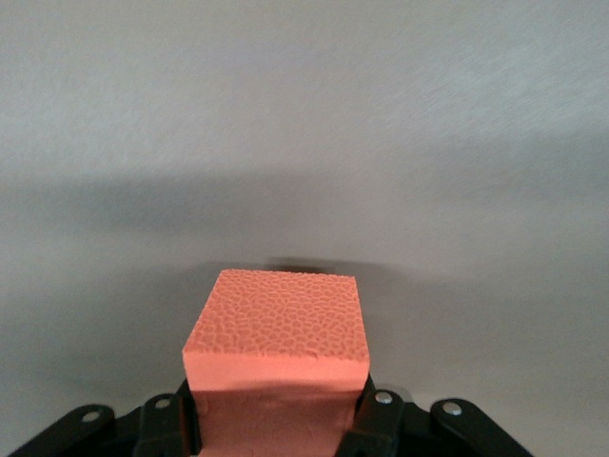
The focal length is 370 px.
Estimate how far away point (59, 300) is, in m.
0.208
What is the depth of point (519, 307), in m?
0.181
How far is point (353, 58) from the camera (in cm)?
16.4
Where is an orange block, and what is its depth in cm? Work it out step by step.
Position in the image: (276, 351)
Opposite edges: (184, 363), (368, 363)
Span in pixels = 368 - 184 = 184 px
True span ≈ 5.7 cm
Distance = focal length * true span / span in pixels = 370 * 5.7 / 184 = 11.5 cm
